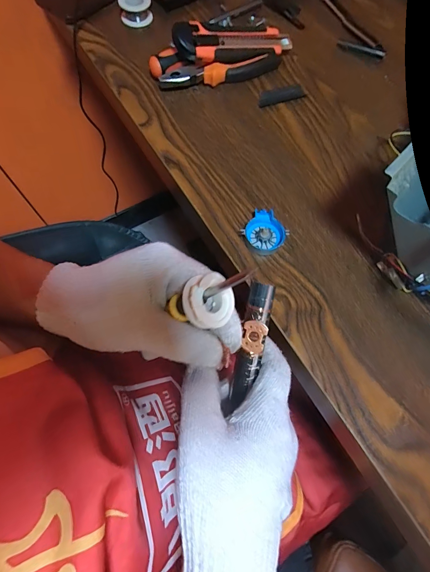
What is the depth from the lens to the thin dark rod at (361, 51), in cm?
42.9
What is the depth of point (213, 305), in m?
0.186
